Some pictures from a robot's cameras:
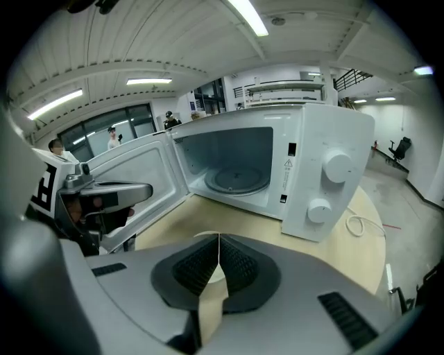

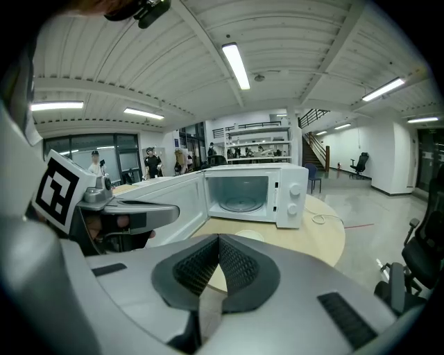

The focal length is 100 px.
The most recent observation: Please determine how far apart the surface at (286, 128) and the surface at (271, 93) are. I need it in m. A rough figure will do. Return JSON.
{"result_m": 1.16}
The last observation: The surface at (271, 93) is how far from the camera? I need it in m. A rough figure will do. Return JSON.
{"result_m": 2.40}
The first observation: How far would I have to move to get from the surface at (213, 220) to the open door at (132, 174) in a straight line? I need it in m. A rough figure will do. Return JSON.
{"result_m": 0.27}
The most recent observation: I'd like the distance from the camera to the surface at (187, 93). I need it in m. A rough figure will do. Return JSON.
{"result_m": 2.25}
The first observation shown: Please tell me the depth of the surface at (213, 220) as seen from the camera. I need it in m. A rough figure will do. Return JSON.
{"result_m": 0.30}
